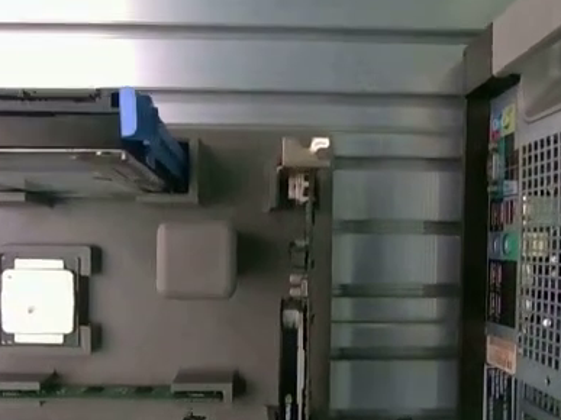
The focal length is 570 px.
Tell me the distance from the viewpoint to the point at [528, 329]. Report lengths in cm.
29.3 cm
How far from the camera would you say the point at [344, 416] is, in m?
0.349 m
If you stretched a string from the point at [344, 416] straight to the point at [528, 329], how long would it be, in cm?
12.5 cm
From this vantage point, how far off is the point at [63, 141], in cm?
19.9 cm
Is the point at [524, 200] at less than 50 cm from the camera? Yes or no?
yes
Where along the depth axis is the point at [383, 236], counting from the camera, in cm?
35.7 cm
